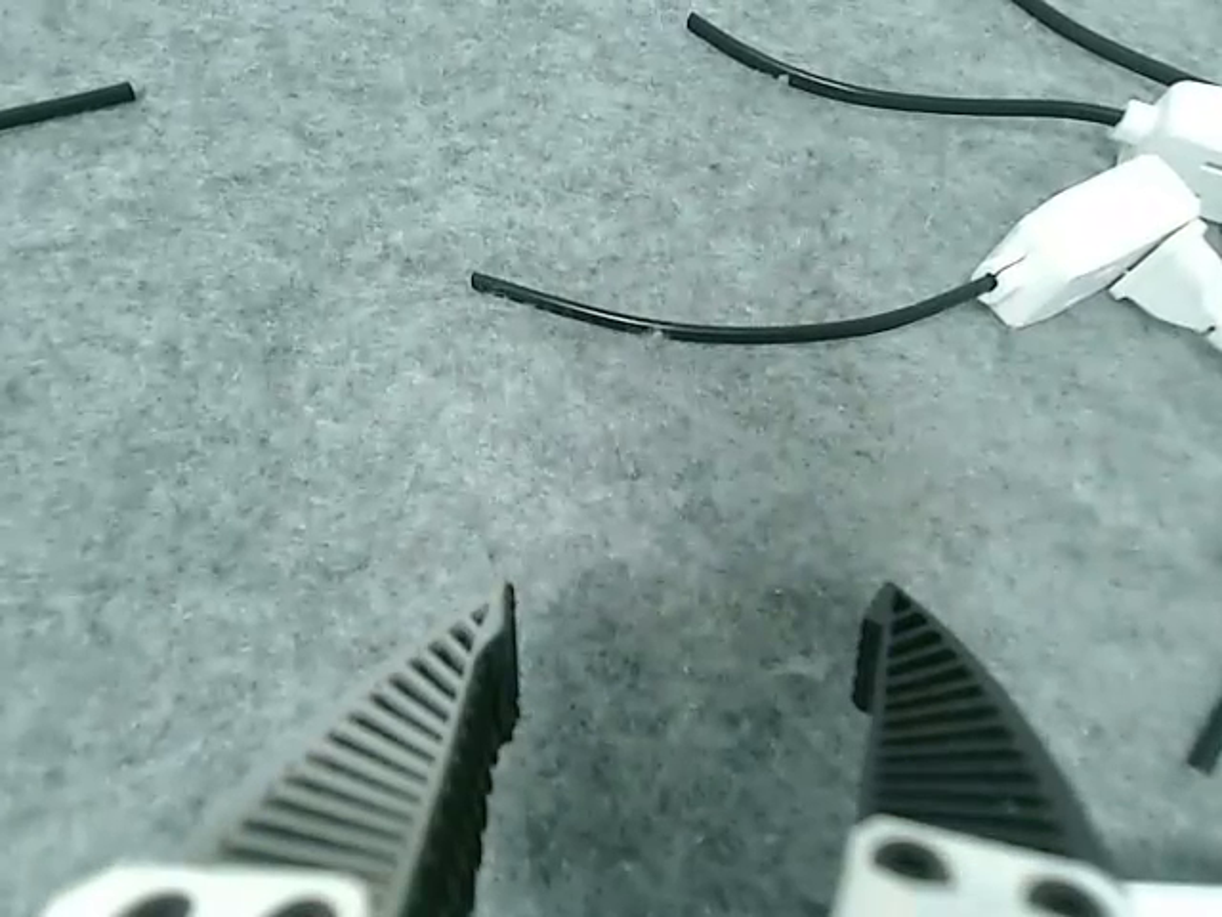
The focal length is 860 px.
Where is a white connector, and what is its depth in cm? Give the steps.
Position in the image: (1083, 237)
Edges: (987, 304), (1179, 176)
Span in the image = √((1179 - 987)² + (304 - 176)²) = 231 px
Actual span ≈ 5.7 cm
Distance = focal length × actual span / span in the image = 860 × 5.7 / 231 = 21.2 cm
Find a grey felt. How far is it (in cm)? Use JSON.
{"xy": [287, 447], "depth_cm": 18.4}
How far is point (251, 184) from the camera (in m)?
0.21
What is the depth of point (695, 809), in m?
0.16
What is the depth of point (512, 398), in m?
0.20
